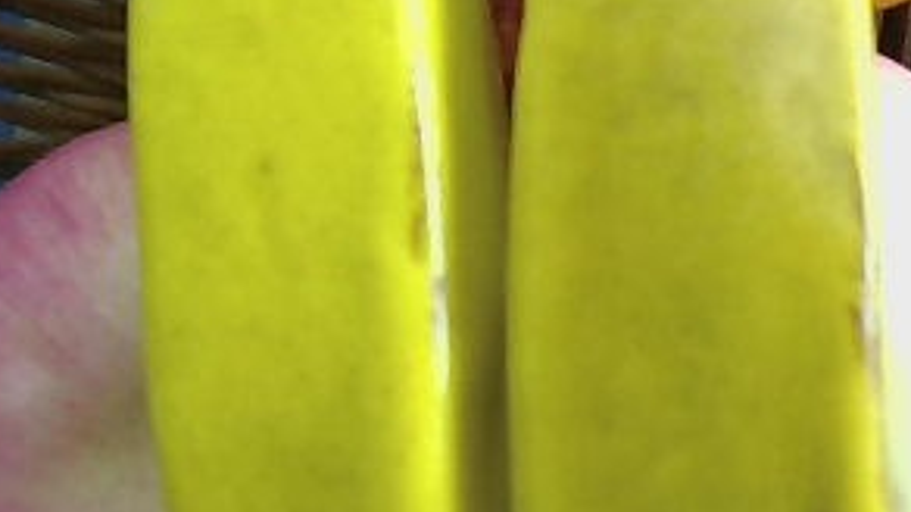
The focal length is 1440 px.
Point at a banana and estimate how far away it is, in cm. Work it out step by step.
Position in the image: (694, 332)
Opposite edges: (513, 182), (866, 169)
Size in pixels = √((866 - 513)² + (182 - 169)²) = 353 px
Actual size ≈ 3.5 cm
Distance from the camera = focal length · actual size / size in pixels = 1440 · 3.5 / 353 = 14.3 cm
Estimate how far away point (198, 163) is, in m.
0.15
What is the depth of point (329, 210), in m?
0.15
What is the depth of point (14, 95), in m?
0.24
